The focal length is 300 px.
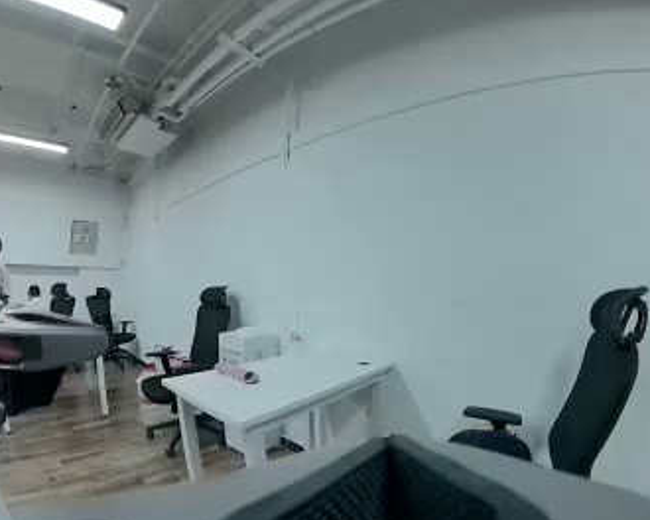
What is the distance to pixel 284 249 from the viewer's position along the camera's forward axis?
2064mm

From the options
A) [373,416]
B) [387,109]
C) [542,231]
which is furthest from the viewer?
[387,109]

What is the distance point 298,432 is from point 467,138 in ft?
6.712

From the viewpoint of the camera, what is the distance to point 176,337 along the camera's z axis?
3.192 meters

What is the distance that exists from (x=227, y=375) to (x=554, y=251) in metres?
1.480

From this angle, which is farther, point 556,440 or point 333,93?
point 333,93

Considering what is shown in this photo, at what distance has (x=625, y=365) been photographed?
41.5 centimetres

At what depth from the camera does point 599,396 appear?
19.36 inches

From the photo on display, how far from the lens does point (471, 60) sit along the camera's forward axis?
1306 mm

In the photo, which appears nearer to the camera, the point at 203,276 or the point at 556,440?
the point at 556,440

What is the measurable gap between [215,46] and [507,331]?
2971 mm

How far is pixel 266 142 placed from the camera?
234.1cm

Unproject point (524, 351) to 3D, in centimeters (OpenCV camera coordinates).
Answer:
(83.2, 38.1, 102.6)

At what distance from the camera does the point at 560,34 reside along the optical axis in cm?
100.1

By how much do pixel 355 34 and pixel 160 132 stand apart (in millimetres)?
2389

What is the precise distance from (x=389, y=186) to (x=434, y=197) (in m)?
0.277

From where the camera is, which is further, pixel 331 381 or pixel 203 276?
pixel 203 276

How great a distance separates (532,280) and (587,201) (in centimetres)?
41.1

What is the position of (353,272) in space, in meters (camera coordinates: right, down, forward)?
(0.157, 0.070, 1.657)

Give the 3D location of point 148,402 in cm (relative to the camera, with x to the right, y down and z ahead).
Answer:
(-156.8, 117.7, 229.5)

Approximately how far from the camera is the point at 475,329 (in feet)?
3.878

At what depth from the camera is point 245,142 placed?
2.559 metres

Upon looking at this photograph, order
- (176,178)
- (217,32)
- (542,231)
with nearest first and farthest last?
(542,231)
(217,32)
(176,178)
